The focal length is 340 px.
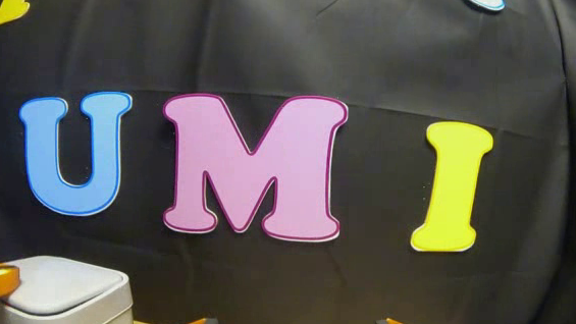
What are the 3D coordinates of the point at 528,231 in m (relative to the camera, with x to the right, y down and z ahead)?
(0.605, 0.181, 0.628)

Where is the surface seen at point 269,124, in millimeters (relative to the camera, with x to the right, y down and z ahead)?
(-36, -83, 632)

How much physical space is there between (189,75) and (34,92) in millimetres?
411

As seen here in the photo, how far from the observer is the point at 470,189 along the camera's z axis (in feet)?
2.052

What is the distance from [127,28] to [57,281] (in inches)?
24.73

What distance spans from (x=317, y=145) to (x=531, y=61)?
0.635 meters

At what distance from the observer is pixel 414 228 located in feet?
2.075

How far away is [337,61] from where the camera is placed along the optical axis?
632 millimetres

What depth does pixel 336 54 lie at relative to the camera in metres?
0.633

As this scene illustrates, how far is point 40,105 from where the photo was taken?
609 mm

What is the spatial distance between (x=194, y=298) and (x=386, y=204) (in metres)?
0.491

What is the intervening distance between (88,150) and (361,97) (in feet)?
2.000

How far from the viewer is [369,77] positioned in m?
0.629

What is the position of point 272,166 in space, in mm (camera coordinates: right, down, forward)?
(-30, 10, 633)

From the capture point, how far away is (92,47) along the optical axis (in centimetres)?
63.5

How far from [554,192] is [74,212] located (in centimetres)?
119.8

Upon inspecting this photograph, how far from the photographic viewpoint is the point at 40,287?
0.302 meters

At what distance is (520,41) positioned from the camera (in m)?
0.627
